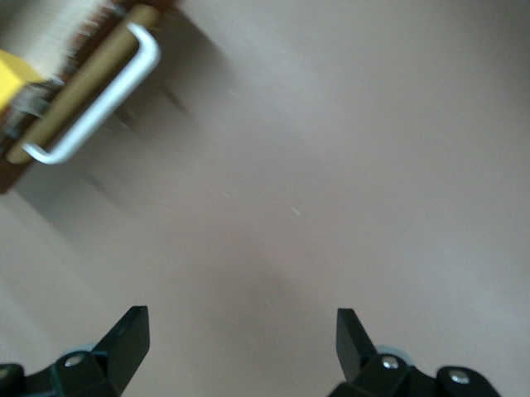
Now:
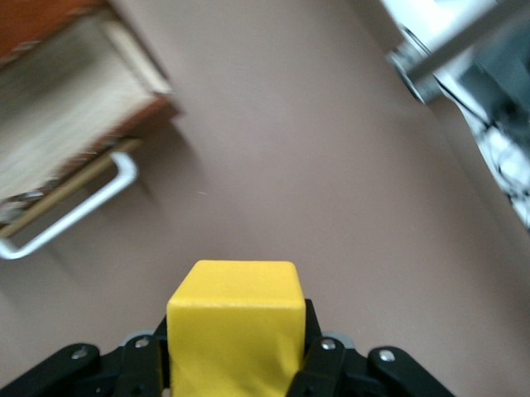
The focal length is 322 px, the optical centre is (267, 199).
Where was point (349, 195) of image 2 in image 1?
[398, 69]
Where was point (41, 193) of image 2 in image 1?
[61, 76]
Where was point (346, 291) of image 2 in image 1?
[406, 179]
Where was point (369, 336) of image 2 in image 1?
[437, 225]
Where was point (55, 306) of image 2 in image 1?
[104, 232]
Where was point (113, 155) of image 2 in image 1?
[130, 27]
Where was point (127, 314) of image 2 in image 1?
[176, 232]
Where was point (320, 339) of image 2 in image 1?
on the gripper
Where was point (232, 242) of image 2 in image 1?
[273, 141]
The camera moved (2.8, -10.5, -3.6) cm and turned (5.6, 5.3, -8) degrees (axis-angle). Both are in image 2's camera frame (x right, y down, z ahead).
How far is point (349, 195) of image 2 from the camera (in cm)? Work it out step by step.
Same point in image 1: (398, 69)
Lens distortion: small
Corrected for the turn = (398, 69) rotated by (-5.6, -5.3, 8) degrees = (375, 124)
Parallax in y = 124 - 195 = -71 px
Pixels from centre = 124 - 199 = -75 px
Depth = (focal length * move down - pixels from centre * move ahead) / parallax = (322 * (-10.5) - (-75) * (-3.6)) / (-71) = (-3381 - 270) / (-71) = -3651 / (-71) = 51.4 cm
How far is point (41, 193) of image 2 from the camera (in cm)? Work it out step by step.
Same point in image 1: (61, 76)
Lens distortion: small
Corrected for the turn = (61, 76) rotated by (-5.6, -5.3, 8) degrees = (43, 74)
Parallax in y = 74 - 193 = -119 px
Pixels from centre = 74 - 199 = -125 px
Depth = (focal length * move down - pixels from centre * move ahead) / parallax = (322 * (-10.5) - (-125) * (-3.6)) / (-119) = (-3381 - 450) / (-119) = -3831 / (-119) = 32.2 cm
